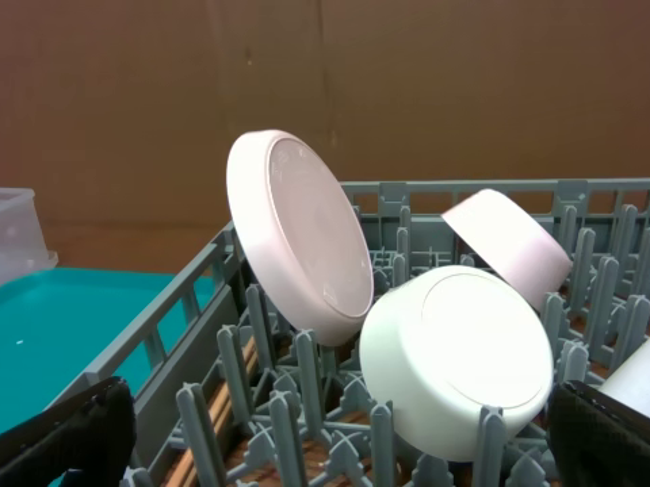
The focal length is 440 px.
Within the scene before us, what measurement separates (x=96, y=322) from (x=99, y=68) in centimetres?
38.2

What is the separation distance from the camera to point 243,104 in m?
0.62

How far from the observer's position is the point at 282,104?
60.5 cm

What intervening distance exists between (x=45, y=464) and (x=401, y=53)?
22.48 inches

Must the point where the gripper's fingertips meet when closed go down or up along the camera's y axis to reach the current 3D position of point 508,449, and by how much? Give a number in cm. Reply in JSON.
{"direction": "down", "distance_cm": 8.6}

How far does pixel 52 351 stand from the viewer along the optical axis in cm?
43.6

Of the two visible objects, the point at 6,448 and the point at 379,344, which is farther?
the point at 379,344

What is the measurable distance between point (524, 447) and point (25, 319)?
510 mm

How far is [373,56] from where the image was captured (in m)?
0.56

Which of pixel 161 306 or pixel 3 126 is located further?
pixel 3 126

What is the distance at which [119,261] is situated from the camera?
0.62 m

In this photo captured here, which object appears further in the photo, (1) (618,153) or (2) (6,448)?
(1) (618,153)

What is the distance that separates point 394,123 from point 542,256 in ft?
1.04

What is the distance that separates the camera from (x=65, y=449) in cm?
7.4

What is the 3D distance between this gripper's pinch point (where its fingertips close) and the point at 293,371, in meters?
0.26

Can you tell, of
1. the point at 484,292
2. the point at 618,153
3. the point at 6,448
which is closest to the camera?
the point at 6,448

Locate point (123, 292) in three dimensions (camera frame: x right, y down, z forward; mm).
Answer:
(-238, 58, 529)

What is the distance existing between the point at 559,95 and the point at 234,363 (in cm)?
50.1

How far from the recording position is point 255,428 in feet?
1.02

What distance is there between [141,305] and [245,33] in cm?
36.8

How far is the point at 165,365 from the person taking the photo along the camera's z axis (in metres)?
0.31

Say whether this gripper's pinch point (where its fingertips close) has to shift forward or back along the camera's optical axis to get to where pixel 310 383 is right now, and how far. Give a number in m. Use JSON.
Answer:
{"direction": "forward", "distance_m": 0.190}

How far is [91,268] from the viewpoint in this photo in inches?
23.81

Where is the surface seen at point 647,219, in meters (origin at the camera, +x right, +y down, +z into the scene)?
(0.329, -0.024, 0.431)

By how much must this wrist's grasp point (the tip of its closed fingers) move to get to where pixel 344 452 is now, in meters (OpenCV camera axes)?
(0.009, 0.094, 0.175)

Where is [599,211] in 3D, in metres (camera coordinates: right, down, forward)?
(0.291, -0.034, 0.452)

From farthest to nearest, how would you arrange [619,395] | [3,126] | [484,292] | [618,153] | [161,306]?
[3,126], [618,153], [161,306], [484,292], [619,395]
